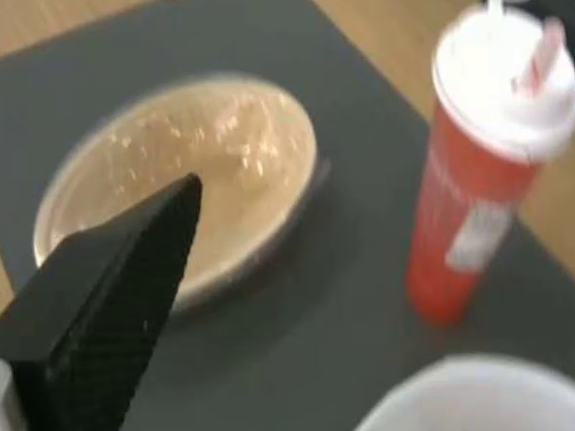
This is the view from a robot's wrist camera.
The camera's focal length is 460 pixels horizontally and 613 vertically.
Prompt: How far does the cup near (483, 173) lie from the point of view of this shot? Use m. Number only.
Response: 0.26

Prompt: i need the depth for the surface at (267, 427)
Use m. Number only.
Response: 0.34

Prompt: What depth would a depth sensor at the camera report for the surface at (406, 234)? Use m. Number only.
Response: 0.43

Prompt: In terms of distance from the camera, by what margin does the surface at (38, 59) exceed the surface at (169, 123)? Use m. Number only.
Response: 0.12

Prompt: Work out how far the surface at (198, 364) is from the camera's viewpoint. Use m. Number only.
Response: 0.37

Prompt: The surface at (406, 234) and the cup near (483, 173): distance? Use m. Number only.
Response: 0.17

Prompt: does the surface at (333, 264) sit further than 0.7m away from the lens
True or false?
Response: False

Prompt: The surface at (84, 220) — depth? Use m. Number only.
Response: 0.37

